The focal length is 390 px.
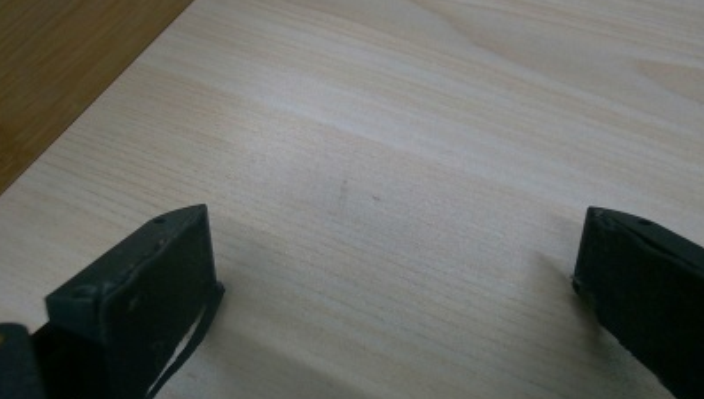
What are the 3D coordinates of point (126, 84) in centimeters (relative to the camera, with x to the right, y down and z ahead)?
(-7.7, -4.0, 13.2)

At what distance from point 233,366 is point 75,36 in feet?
0.35

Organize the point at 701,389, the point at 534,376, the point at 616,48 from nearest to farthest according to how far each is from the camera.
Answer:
1. the point at 701,389
2. the point at 534,376
3. the point at 616,48

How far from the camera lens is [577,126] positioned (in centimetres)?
12.1

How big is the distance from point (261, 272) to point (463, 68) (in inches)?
3.74

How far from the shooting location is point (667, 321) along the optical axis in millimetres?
64

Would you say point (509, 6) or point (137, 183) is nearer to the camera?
point (137, 183)

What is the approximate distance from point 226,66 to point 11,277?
0.287 ft

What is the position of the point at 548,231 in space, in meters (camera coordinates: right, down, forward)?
(0.055, 0.009, 0.106)

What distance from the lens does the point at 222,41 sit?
140 millimetres

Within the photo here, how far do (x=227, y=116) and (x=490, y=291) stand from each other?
0.10 metres

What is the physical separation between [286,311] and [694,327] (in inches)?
3.18

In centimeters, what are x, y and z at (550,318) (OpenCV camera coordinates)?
(5.0, 3.0, 9.6)

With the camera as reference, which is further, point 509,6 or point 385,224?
point 509,6

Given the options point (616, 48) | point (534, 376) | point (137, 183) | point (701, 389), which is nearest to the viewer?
point (701, 389)

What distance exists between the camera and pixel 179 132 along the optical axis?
12.3 cm

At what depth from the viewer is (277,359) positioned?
0.09 m

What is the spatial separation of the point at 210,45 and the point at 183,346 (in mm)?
104

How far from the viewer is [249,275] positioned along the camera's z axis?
0.335ft

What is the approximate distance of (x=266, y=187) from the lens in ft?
0.37

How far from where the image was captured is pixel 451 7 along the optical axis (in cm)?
14.6

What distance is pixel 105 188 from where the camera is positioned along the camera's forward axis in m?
0.12

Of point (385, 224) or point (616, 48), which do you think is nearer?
point (385, 224)
